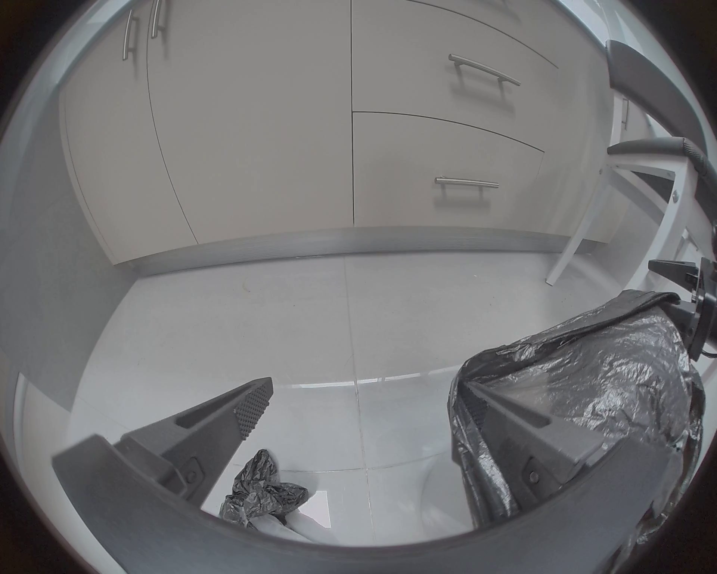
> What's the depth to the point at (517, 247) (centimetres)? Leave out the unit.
55.3
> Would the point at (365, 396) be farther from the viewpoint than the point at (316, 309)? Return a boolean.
False
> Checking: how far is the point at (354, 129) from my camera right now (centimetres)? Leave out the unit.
26.9
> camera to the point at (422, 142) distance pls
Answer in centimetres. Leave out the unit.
29.0
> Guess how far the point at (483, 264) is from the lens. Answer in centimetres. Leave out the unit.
50.4
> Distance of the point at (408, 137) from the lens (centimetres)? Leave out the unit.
28.3
